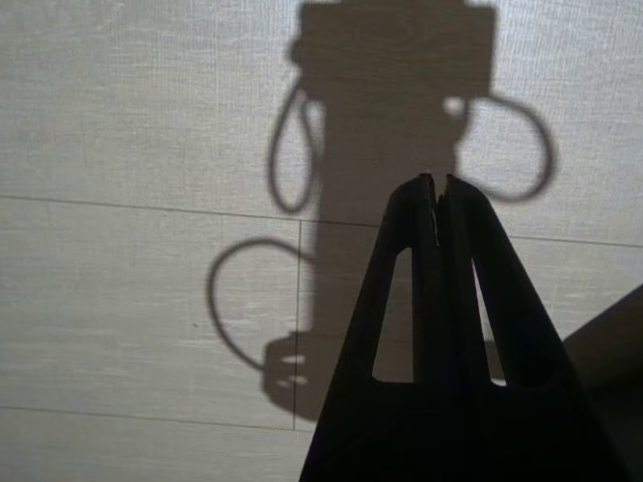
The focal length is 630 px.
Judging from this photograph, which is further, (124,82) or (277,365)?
(277,365)

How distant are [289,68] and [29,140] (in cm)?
19.6

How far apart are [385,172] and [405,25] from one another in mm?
102

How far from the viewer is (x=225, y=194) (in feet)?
1.527

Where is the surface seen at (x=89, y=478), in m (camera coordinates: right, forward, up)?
(-0.210, 0.598, -0.216)

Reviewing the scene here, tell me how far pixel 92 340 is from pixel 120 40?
244mm

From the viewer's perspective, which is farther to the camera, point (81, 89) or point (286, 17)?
point (81, 89)

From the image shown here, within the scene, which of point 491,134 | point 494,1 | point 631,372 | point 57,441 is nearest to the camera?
point 494,1

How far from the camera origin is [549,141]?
1.398 ft

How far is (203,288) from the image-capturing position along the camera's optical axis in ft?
1.641

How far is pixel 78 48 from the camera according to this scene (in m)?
0.435

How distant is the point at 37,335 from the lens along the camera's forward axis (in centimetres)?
53.6

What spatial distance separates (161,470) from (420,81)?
413mm

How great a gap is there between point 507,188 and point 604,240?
0.086 m

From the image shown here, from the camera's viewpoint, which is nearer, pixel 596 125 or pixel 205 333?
pixel 596 125

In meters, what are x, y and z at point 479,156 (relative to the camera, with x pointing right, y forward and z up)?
(0.112, 0.436, 0.060)

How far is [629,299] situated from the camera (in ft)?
1.534

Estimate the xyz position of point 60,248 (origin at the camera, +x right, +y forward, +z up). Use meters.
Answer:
(-0.198, 0.499, -0.005)

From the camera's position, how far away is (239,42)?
42.2 centimetres

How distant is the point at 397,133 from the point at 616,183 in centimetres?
16.2

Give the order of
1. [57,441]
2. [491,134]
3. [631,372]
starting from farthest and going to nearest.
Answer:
[57,441]
[631,372]
[491,134]

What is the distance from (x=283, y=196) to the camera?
46.1 cm

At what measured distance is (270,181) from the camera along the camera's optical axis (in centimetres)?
45.8
